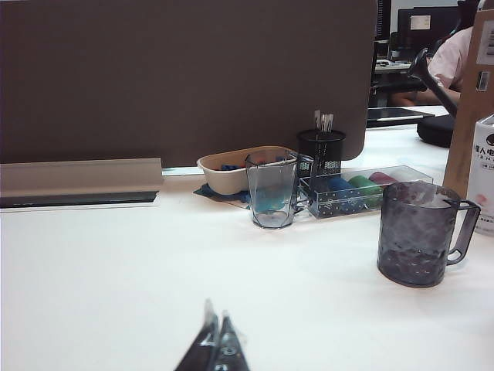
In reality, the dark mug at column 416, row 233 is 0.11 m wide.
The distance from the bowl at column 232, row 171 to the dark mug at column 416, row 233 is 0.30 m.
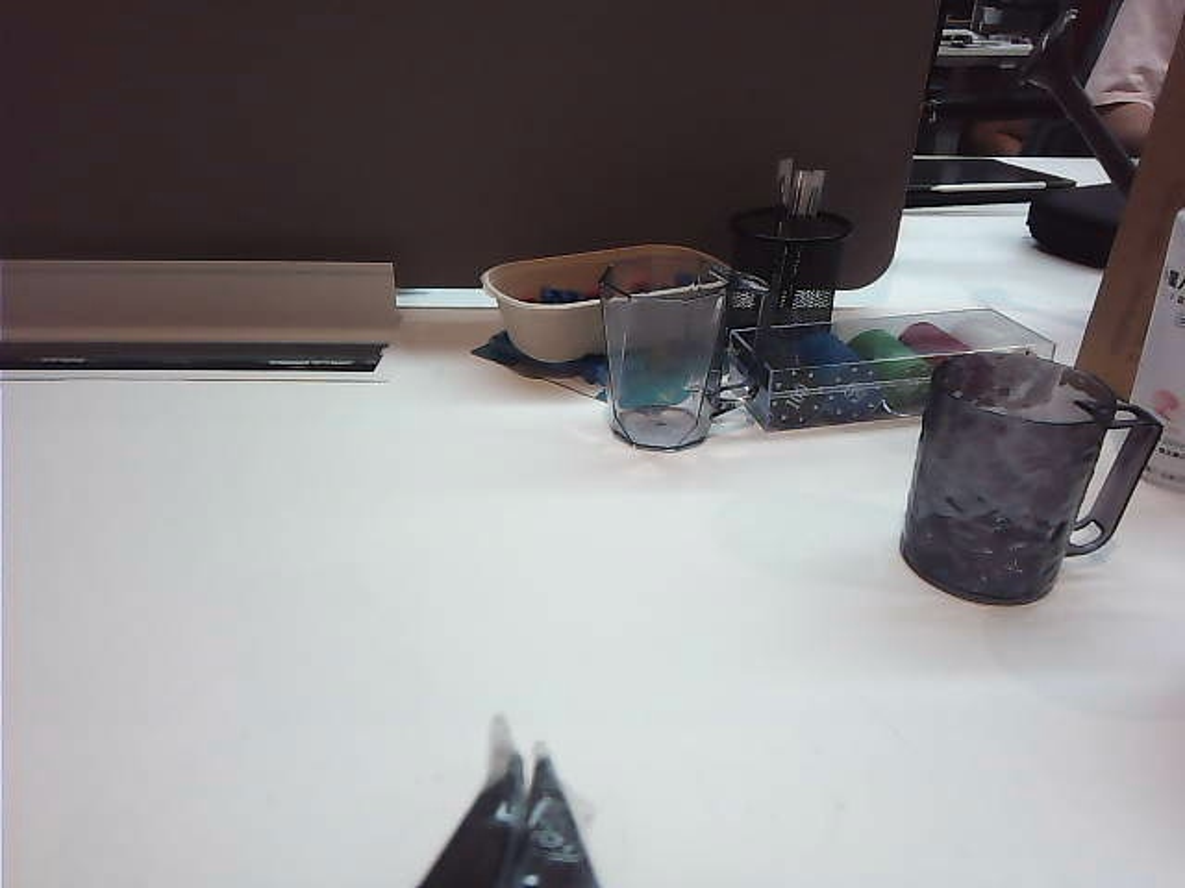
The distance from the dark mug at column 1010, row 480 to the pen holder at column 793, row 250 is 0.30 m.
